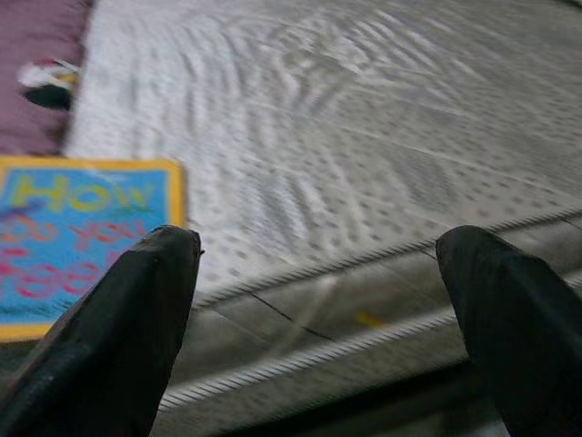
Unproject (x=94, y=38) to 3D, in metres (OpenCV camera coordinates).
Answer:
(-0.329, -0.290, 0.608)

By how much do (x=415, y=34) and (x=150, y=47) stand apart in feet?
1.464

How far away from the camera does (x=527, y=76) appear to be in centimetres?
53.4

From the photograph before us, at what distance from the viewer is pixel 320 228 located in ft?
1.040

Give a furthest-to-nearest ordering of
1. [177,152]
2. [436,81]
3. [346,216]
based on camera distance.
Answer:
[436,81]
[177,152]
[346,216]

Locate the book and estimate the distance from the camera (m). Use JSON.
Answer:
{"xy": [82, 236], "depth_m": 0.290}

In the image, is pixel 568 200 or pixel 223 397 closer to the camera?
pixel 223 397

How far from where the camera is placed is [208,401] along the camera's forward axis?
29.7 cm

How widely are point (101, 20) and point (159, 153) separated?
0.450 metres

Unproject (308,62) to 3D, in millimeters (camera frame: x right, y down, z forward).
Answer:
(23, -228, 553)

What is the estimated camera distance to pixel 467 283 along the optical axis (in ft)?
0.284

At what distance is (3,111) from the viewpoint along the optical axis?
0.385 meters

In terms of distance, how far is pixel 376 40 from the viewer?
0.618 metres

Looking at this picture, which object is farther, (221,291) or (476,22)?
(476,22)

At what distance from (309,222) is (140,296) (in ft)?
0.854

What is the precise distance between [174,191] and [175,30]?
433mm

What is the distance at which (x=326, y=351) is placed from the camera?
0.980 ft

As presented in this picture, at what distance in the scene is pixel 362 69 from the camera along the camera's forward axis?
0.538 metres
